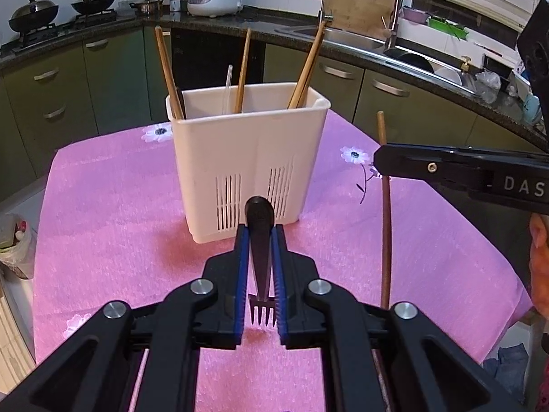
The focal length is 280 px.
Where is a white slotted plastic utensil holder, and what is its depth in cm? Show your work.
Position in the image: (248, 167)
Endpoints: (176, 170), (318, 147)
Apparent size = √((318 − 176)² + (170 − 147)²) = 144 px
Real size ≈ 13.4 cm
Depth = focal length × real size ÷ apparent size = 280 × 13.4 ÷ 144 = 26.1 cm
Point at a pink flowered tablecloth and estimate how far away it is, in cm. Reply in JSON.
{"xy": [107, 213], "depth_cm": 32.0}
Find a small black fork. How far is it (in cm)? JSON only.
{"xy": [260, 258], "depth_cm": 12.7}
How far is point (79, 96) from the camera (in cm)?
126.8
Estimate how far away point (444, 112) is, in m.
0.718
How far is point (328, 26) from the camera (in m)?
1.277
